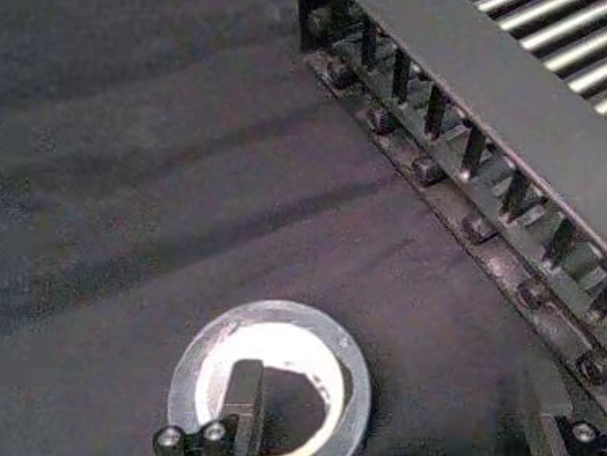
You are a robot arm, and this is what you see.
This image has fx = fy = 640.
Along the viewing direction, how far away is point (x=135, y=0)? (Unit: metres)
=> Roughly 0.332 m from the viewpoint.
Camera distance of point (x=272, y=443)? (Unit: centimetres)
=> 20.9 cm, roughly.
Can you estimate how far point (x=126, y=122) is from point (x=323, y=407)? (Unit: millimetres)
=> ~152 mm
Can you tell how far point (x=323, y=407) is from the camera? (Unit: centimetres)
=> Around 21.5 cm.
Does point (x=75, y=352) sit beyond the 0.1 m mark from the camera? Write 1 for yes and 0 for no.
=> 1
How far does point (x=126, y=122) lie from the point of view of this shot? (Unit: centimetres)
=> Around 28.6 cm.
